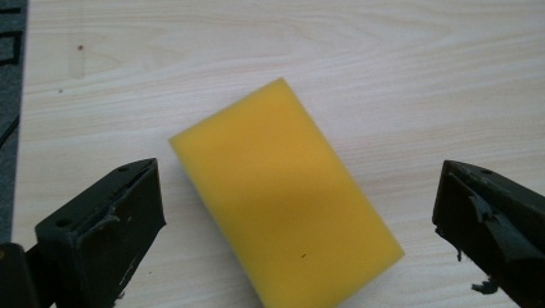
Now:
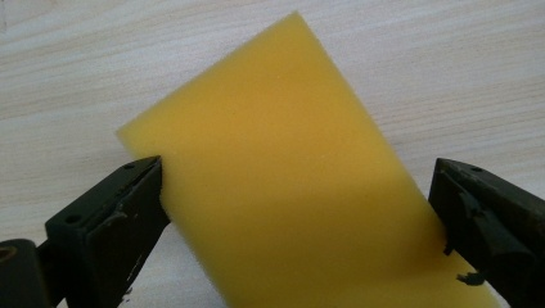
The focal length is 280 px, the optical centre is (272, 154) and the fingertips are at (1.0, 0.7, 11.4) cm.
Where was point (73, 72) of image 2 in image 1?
[127, 107]
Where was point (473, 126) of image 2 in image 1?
[396, 155]
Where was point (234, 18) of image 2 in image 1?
[241, 79]
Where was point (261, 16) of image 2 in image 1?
[259, 79]
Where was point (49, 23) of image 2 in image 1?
[114, 75]
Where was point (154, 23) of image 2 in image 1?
[186, 79]
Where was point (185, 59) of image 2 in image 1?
[206, 103]
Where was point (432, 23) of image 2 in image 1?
[367, 90]
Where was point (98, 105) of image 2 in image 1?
[142, 130]
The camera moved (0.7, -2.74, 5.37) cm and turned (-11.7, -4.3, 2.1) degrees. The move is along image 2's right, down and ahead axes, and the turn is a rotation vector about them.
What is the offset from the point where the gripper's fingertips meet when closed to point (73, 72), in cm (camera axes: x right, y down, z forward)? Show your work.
Match in image 1: (127, 107)
Lens distortion: small
Corrected for the turn = (127, 107) rotated by (11.7, 4.3, -2.1) degrees = (143, 53)
Parallax in x = 143 - 73 = 70 px
Pixels from centre = 143 - 272 = -129 px
Depth = (focal length × move right - pixels from centre × move ahead) / parallax = (280 × 0.7 - (-129) × 5.37) / 70 = (196 - (-692.73)) / 70 = 888.73 / 70 = 12.7 cm
Right of the camera = (x - centre x) × depth / focal length = (73 - 272) × 12.7 / 280 = -9.0 cm
Down from the camera = (y - centre y) × depth / focal length = (72 - 154) × 12.7 / 280 = -3.7 cm
From the fingertips = (right, down, depth) - fingertips = (-9.0, -3.7, 12.7) - (1.0, 0.7, 11.4) = (-10.0, -4.4, 1.3) cm
Between the fingers? no
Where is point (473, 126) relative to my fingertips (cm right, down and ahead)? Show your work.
Match in image 1: (396, 155)
Lens distortion: small
Corrected for the turn = (396, 155) rotated by (11.7, 4.3, -2.1) degrees = (424, 91)
Parallax in x = 424 - 473 = -49 px
Pixels from centre = 424 - 272 = 152 px
Depth = (focal length × move right - pixels from centre × move ahead) / parallax = (280 × 0.7 - 152 × 5.37) / (-49) = (196 - 816.24) / (-49) = -620.24 / (-49) = 12.7 cm
Right of the camera = (x - centre x) × depth / focal length = (473 - 272) × 12.7 / 280 = 9.1 cm
Down from the camera = (y - centre y) × depth / focal length = (126 - 154) × 12.7 / 280 = -1.3 cm
From the fingertips = (right, down, depth) - fingertips = (9.1, -1.3, 12.7) - (1.0, 0.7, 11.4) = (8.1, -2.0, 1.3) cm
Between the fingers? no
